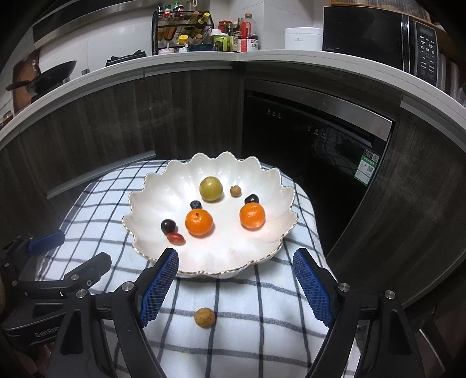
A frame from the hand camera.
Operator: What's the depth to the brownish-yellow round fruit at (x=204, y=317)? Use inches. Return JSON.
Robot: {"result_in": 7.3}
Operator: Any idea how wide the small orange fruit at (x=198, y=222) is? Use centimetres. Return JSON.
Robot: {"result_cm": 4.6}
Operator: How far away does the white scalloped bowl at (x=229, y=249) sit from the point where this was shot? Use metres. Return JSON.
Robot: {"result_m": 0.280}
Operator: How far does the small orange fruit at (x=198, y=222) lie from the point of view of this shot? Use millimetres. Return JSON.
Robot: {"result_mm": 284}
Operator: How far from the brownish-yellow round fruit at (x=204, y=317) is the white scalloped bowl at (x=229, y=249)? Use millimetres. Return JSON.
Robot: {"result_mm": 119}
